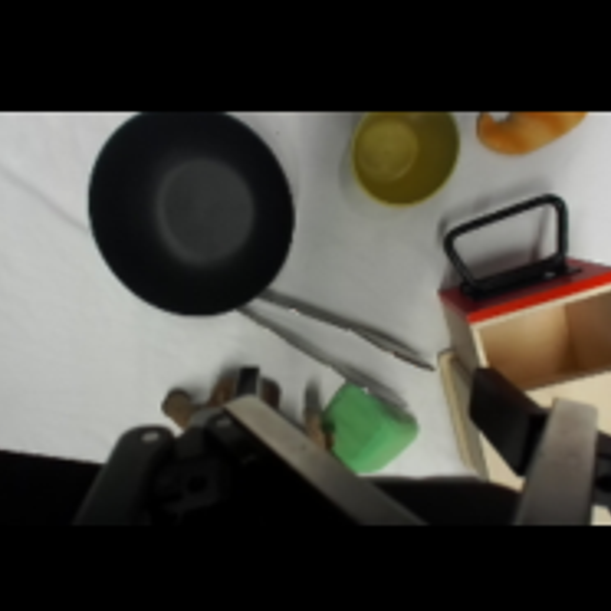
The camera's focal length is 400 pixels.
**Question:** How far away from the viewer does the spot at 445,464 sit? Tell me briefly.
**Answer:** It's roughly 488 millimeters from the lens.

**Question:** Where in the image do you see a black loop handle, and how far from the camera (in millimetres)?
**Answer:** 560,231, 359 millimeters

